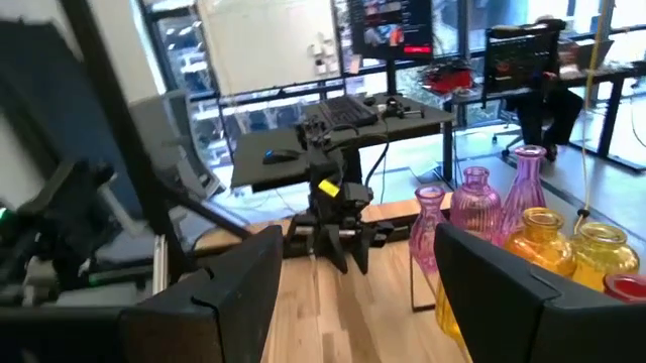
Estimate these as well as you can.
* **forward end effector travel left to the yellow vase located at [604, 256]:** 0.170 metres
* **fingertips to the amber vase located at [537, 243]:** right: 0.184 metres, down: 0.105 metres, forward: 0.171 metres
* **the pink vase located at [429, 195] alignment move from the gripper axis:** right: 0.115 metres, down: 0.104 metres
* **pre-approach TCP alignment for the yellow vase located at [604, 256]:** right: 0.251 metres, down: 0.119 metres
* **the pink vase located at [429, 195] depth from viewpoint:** 0.414 metres
